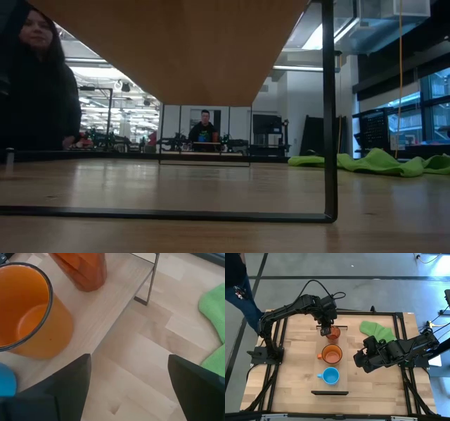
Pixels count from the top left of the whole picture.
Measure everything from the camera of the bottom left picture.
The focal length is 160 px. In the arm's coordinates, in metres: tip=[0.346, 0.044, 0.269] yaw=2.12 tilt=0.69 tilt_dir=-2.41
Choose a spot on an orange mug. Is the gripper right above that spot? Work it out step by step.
Orange mug: at (7, 309)
Spot straight below the gripper: (140, 380)
Error right in the picture ≈ -0.185 m
Error up in the picture ≈ 0.091 m
Picture right, in the arm's axes = (cos(yaw), sin(yaw)) = (cos(2.12), sin(2.12)) = (-0.522, 0.853)
Picture up, in the arm's axes = (-sin(yaw), cos(yaw)) = (-0.853, -0.522)
Move = error right × picture right + error up × picture up = -0.185 × (-0.522, 0.853) + 0.091 × (-0.853, -0.522) = (0.019, -0.205) m
New position = tip + move = (0.346, 0.044) + (0.019, -0.205) = (0.365, -0.161) m
Distance to move = √(0.019² + (-0.205)²) = 0.206 m
Lined up (within 0.02 m)? 0.206 ≥ 0.02, so no
